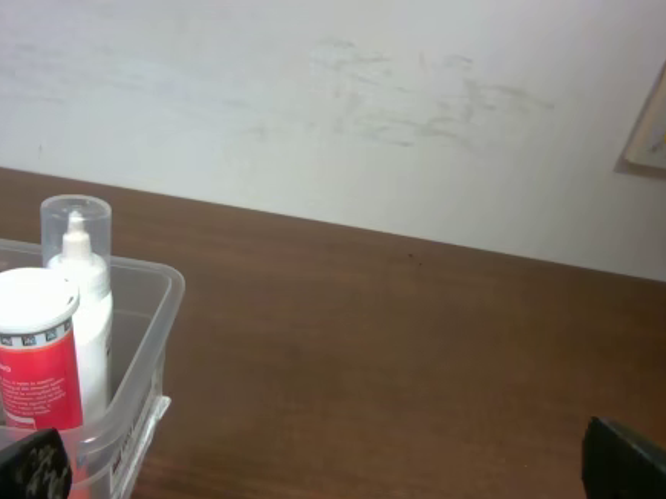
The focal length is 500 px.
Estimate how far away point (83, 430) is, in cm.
17.4
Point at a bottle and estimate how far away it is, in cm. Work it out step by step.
Location: (75, 250)
Opposite edges: (75, 196), (82, 402)
Size in the image = √((82 − 75)² + (402 − 196)²) = 206 px
Actual size ≈ 9.5 cm
Depth = focal length × actual size ÷ size in the image = 500 × 9.5 ÷ 206 = 23.1 cm
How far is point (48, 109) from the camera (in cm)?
58.5
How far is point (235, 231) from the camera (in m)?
0.566
